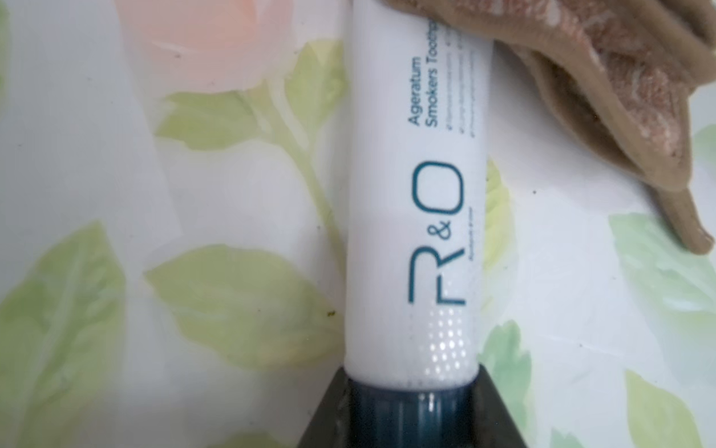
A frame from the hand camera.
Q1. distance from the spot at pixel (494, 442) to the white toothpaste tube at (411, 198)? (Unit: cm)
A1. About 4.8 cm.

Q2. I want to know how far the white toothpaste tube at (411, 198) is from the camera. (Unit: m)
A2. The white toothpaste tube at (411, 198) sits about 0.089 m away.

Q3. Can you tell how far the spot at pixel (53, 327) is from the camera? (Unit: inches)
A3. The spot at pixel (53, 327) sits about 3.9 in away.

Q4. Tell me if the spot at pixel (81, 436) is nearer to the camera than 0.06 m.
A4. No.

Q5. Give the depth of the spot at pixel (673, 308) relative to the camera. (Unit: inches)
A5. The camera is 4.3 in from the spot at pixel (673, 308).

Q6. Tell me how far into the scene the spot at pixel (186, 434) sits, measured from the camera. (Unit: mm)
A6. Close to 100 mm.

